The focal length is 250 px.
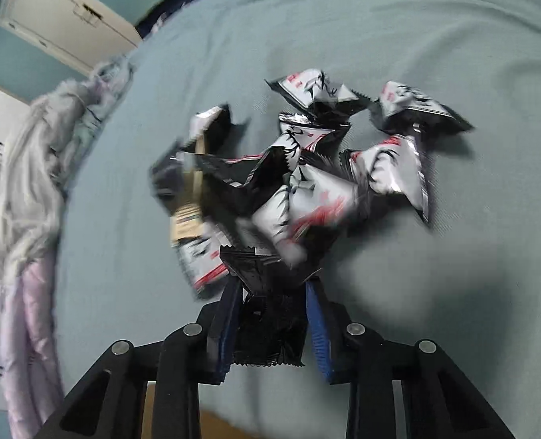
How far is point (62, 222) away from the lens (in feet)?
1.506

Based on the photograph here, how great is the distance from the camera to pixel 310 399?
133mm

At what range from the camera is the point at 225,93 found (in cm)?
24.8

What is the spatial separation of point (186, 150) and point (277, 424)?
0.229 m

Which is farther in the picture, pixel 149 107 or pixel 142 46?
pixel 142 46

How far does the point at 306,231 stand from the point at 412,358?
0.079 m

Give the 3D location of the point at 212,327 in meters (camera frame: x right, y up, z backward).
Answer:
(-0.020, -0.037, -0.078)

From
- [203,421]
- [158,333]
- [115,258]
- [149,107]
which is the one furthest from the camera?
[149,107]

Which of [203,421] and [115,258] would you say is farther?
[115,258]

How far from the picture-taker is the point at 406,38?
16.0cm

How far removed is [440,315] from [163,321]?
228mm

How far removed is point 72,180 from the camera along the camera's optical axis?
47.2 centimetres

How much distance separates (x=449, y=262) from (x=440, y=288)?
0.054ft

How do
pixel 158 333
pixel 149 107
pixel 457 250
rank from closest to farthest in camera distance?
1. pixel 457 250
2. pixel 158 333
3. pixel 149 107

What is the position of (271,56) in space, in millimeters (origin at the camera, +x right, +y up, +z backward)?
(1, 181, -232)

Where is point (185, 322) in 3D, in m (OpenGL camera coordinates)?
(-0.074, -0.090, -0.194)

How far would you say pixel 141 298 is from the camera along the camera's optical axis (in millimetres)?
229

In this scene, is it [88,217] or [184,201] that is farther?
[88,217]

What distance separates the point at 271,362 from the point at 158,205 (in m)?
0.207

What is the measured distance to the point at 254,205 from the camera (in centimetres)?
14.8

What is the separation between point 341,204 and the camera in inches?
4.71

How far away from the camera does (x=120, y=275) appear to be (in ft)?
0.854

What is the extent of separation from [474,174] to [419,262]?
0.232 ft
